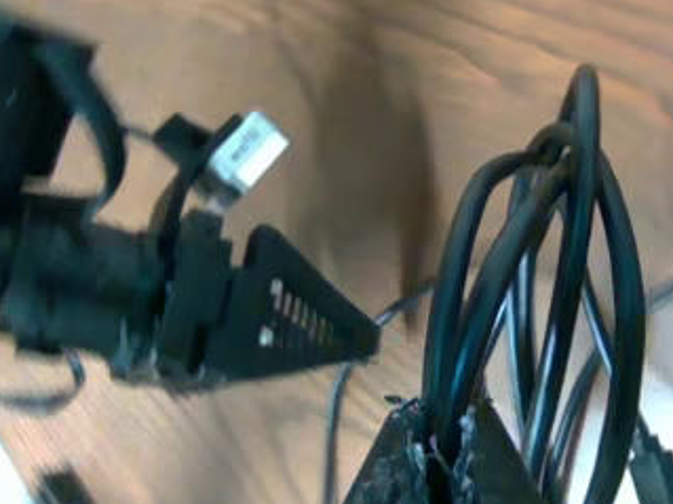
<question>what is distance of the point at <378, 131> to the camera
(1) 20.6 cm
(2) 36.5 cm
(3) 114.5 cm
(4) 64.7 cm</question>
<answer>(2)</answer>
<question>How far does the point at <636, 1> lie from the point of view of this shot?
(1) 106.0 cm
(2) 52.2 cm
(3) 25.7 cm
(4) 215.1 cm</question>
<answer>(3)</answer>
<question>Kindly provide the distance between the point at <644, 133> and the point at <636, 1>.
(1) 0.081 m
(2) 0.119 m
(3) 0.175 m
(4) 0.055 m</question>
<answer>(4)</answer>
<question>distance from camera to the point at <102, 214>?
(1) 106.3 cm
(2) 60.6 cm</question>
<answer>(2)</answer>
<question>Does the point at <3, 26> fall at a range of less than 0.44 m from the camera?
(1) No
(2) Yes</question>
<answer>(2)</answer>
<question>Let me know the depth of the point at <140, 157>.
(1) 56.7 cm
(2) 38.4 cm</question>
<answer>(1)</answer>
